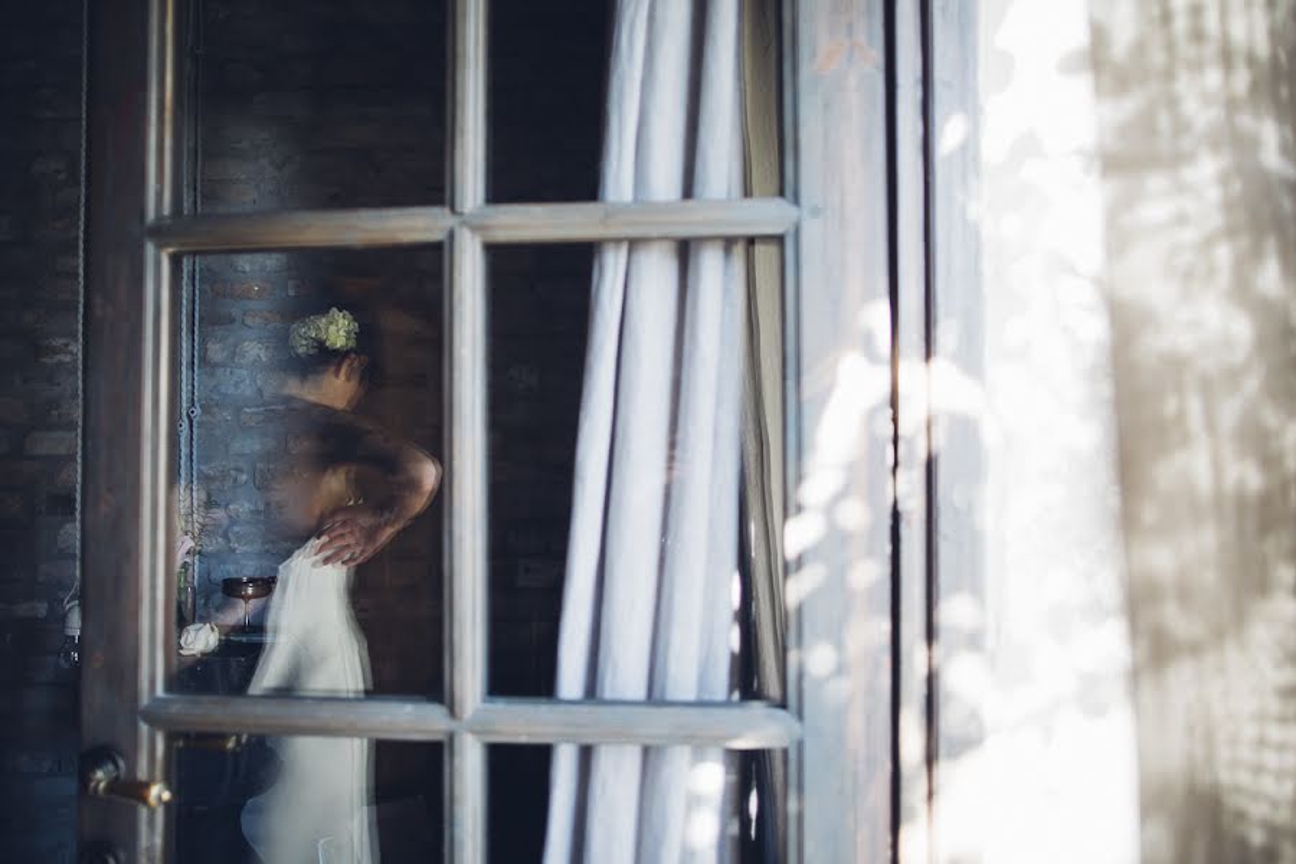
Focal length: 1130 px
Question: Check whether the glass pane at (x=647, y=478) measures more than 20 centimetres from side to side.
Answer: yes

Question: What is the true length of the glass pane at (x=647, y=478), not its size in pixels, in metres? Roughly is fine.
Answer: 0.46 metres

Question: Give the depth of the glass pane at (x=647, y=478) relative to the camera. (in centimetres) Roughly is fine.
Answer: 116 centimetres

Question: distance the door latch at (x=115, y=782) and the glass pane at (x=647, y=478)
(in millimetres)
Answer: 603 millimetres

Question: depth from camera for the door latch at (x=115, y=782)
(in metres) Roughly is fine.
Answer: 1.12 metres

